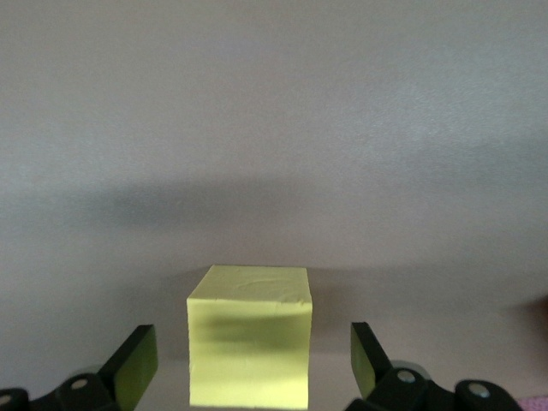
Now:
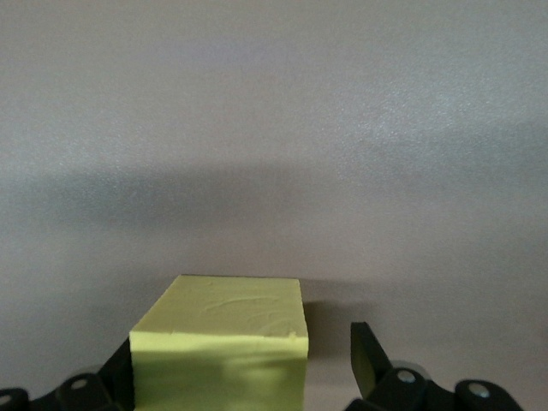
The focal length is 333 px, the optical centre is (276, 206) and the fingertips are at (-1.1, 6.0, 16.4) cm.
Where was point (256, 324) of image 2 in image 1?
[275, 295]
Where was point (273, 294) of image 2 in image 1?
[286, 277]
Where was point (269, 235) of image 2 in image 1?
[282, 234]
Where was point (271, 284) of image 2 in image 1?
[284, 271]
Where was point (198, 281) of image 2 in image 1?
[228, 268]
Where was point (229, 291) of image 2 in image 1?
[253, 275]
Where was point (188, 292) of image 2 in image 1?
[223, 275]
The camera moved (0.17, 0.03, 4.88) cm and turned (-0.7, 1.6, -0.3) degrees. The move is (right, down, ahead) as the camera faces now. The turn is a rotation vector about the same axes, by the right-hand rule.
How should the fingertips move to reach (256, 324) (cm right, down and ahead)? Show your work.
In image 1: (275, 295)
Lens distortion: small
Corrected for the turn = (275, 295) rotated by (0.7, -1.6, 0.3) degrees = (265, 291)
Parallax in y = 291 − 324 = -33 px
Pixels from centre = 291 − 206 = 85 px
Depth = (focal length × move down − pixels from centre × move ahead) / parallax = (333 × 0.03 − 85 × 4.88) / (-33) = (9.99 − 414.8) / (-33) = -404.81 / (-33) = 12.3 cm
Right of the camera = (x − centre x) × depth / focal length = (256 − 276) × 12.3 / 333 = -0.7 cm
Down from the camera = (y − centre y) × depth / focal length = (324 − 206) × 12.3 / 333 = 4.4 cm
From the fingertips = (right, down, depth) − fingertips = (-0.7, 4.4, 12.3) − (-1.1, 6.0, 16.4) = (0.4, -1.6, -4.1) cm
Between the fingers? no
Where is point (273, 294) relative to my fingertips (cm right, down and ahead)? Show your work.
In image 1: (286, 277)
Lens distortion: small
Corrected for the turn = (286, 277) rotated by (0.7, -1.6, 0.3) degrees = (276, 273)
Parallax in y = 273 − 294 = -21 px
Pixels from centre = 273 − 206 = 67 px
Depth = (focal length × move down − pixels from centre × move ahead) / parallax = (333 × 0.03 − 67 × 4.88) / (-21) = (9.99 − 326.96) / (-21) = -316.97 / (-21) = 15.1 cm
Right of the camera = (x − centre x) × depth / focal length = (273 − 276) × 15.1 / 333 = -0.1 cm
Down from the camera = (y − centre y) × depth / focal length = (294 − 206) × 15.1 / 333 = 4.0 cm
From the fingertips = (right, down, depth) − fingertips = (-0.1, 4.0, 15.1) − (-1.1, 6.0, 16.4) = (1.0, -2.0, -1.3) cm
Between the fingers? no
